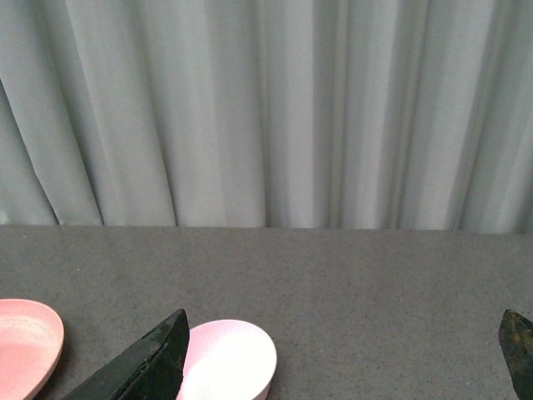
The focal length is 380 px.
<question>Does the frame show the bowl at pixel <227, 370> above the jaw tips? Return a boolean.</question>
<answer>False.</answer>
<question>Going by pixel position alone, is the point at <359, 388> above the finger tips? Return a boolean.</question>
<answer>False.</answer>
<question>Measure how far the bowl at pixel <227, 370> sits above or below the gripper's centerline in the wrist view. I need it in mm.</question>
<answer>Down by 290 mm.</answer>
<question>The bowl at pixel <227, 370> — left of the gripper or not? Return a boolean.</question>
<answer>True</answer>
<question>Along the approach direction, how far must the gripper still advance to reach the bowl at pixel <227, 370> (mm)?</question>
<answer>226 mm.</answer>
